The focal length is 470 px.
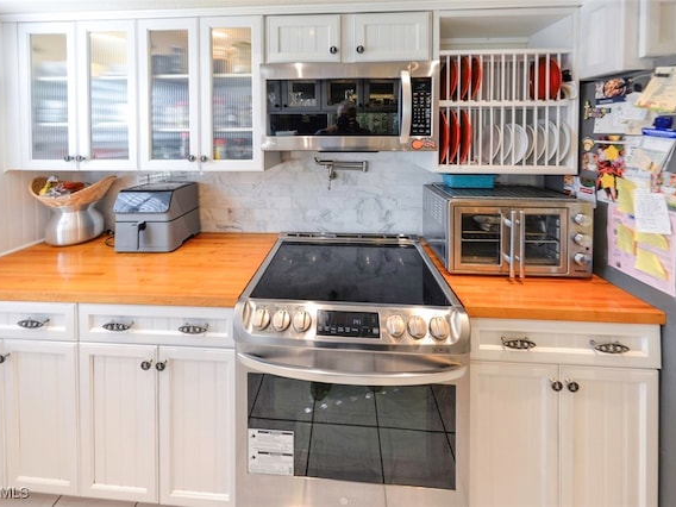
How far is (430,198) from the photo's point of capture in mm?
2143

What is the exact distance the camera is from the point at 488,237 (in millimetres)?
1820

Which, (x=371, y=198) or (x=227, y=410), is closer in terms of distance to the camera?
(x=227, y=410)

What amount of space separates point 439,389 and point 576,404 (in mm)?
439

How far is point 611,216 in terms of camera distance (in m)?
1.69

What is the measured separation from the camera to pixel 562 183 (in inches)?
81.7

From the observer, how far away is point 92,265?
75.9 inches

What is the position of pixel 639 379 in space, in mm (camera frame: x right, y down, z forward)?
(935, 389, 1476)

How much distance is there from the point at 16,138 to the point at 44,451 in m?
1.38

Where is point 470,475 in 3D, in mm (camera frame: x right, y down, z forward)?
(435, 728, 1549)

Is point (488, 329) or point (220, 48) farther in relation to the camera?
point (220, 48)

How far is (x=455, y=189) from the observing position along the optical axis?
6.85ft

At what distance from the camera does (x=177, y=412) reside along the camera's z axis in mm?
1635

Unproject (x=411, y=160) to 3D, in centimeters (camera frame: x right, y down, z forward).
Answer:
(36, -46, 233)

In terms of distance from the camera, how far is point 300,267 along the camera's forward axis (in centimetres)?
196

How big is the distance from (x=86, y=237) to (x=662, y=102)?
7.87ft

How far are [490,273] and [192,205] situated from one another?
1460mm

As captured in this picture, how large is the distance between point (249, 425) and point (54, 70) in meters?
1.81

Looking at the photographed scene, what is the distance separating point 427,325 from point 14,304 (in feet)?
4.72

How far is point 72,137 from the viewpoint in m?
2.11

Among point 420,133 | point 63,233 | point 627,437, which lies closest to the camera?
point 627,437

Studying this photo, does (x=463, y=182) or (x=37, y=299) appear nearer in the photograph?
(x=37, y=299)

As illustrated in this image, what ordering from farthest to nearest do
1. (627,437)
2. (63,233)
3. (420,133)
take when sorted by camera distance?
(63,233) → (420,133) → (627,437)
